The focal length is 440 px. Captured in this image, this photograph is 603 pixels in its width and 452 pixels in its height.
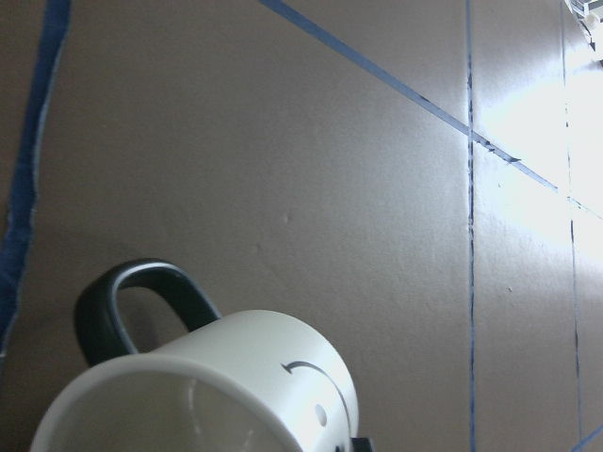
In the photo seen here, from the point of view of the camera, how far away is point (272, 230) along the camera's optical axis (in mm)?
259

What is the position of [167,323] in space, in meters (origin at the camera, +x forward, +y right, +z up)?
(0.206, -0.063, -0.045)

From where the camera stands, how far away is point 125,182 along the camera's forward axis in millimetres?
199

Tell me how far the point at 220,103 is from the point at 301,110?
6.4 centimetres

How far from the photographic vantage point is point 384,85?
35.8 centimetres

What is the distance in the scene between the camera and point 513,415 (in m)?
0.489

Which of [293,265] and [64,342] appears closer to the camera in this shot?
[64,342]

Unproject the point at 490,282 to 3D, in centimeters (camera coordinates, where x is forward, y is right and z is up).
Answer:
(47.7, 20.5, -5.9)

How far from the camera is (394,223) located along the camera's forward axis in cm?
35.2

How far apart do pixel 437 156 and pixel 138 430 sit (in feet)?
1.144

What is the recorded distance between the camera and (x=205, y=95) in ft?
0.766

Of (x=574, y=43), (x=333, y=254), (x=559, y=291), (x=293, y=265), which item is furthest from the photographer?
(x=574, y=43)

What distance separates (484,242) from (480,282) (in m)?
0.045

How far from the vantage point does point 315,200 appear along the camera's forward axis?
28.8 cm

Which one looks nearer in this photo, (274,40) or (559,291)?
(274,40)

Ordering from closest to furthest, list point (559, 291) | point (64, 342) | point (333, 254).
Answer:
point (64, 342) < point (333, 254) < point (559, 291)

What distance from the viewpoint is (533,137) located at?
0.625 metres

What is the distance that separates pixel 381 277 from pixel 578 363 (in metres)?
0.555

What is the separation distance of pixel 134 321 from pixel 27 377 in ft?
0.145

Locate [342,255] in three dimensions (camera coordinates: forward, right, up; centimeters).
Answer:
(30.2, 2.8, -1.9)

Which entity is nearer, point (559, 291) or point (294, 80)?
point (294, 80)

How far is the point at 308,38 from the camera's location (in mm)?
296
